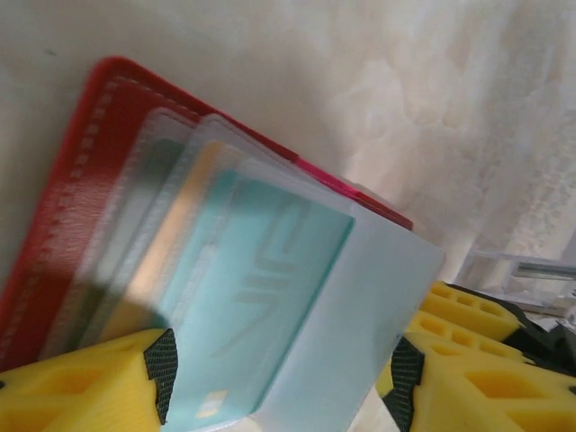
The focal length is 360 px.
How far apart are the fingertips and the top sleeve at <387, 298>? Roughly is fine.
Answer:
52 mm
